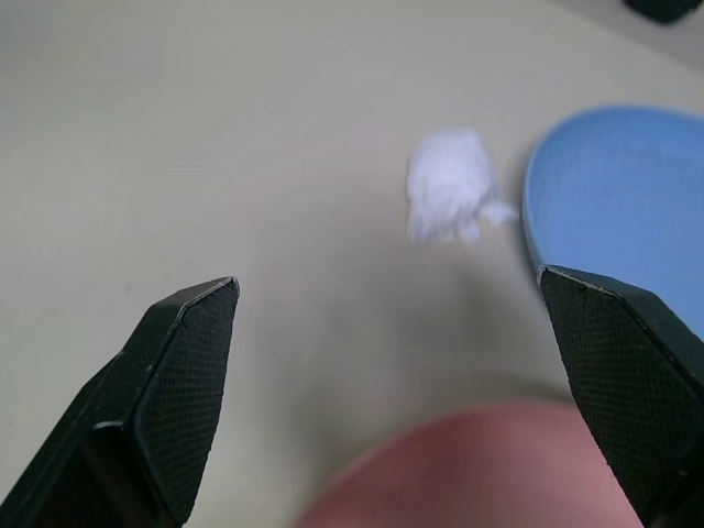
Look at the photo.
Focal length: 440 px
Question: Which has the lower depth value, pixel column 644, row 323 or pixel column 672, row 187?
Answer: Going with pixel column 644, row 323.

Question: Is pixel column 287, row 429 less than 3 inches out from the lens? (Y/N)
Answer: N

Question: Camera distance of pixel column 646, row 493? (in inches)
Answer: Its depth is about 2.6 inches.

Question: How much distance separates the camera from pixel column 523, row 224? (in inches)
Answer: Estimated at 8.7 inches.

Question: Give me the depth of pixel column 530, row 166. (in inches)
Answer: Looks like 8.9 inches.

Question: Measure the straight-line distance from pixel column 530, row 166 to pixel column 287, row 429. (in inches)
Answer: Approximately 7.0 inches.

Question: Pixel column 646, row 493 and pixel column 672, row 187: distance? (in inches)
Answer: Approximately 9.6 inches.

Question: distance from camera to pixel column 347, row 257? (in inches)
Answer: I'd say 7.9 inches.

